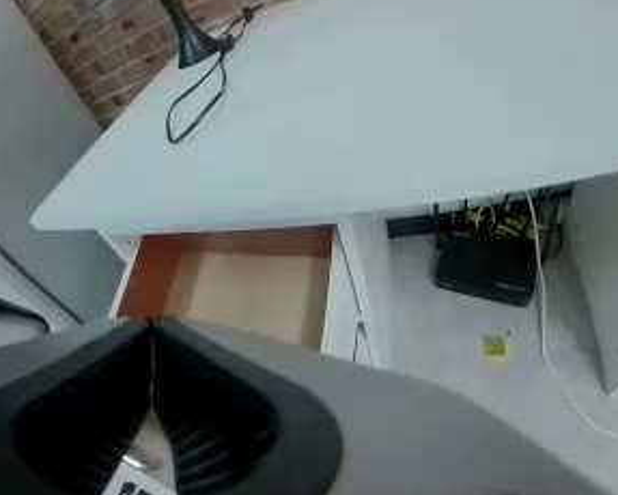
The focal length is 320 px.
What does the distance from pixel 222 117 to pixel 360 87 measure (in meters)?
0.142

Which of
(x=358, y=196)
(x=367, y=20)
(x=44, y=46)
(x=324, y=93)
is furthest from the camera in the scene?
(x=44, y=46)

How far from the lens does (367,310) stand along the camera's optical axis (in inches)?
17.41

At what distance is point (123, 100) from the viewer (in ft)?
2.610

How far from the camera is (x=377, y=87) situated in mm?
267

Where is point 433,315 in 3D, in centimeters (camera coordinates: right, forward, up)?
(32.5, 92.0, -17.7)

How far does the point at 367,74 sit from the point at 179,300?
415 mm

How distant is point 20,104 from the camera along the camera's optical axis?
1.716 ft

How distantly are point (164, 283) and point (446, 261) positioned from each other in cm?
75.3

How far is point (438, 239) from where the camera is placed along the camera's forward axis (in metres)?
1.007

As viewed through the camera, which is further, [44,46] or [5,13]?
[44,46]

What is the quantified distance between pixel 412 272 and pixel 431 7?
75.3cm

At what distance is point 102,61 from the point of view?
686 mm

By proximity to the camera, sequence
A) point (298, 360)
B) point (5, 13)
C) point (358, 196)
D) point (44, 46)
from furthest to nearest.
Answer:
1. point (44, 46)
2. point (5, 13)
3. point (358, 196)
4. point (298, 360)

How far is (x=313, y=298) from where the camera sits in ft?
1.479

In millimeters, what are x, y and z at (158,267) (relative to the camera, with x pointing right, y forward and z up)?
(-228, 481, -40)

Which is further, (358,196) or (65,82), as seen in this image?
(65,82)

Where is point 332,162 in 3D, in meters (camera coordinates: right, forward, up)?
(0.018, 0.225, 0.056)

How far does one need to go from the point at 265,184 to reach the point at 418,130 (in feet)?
0.357

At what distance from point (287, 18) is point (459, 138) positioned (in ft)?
1.482

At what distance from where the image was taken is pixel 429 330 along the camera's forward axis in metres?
0.901

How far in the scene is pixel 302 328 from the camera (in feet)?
1.440
